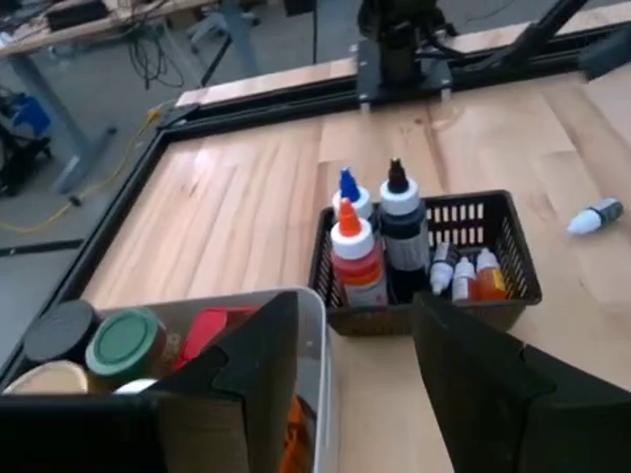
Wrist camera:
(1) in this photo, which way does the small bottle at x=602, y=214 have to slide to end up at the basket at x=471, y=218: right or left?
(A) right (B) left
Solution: B
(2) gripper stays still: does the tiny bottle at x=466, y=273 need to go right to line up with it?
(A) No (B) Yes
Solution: A
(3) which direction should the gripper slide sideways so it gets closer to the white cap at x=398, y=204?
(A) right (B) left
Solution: A
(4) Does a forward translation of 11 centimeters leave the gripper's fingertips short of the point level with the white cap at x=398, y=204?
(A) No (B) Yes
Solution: B
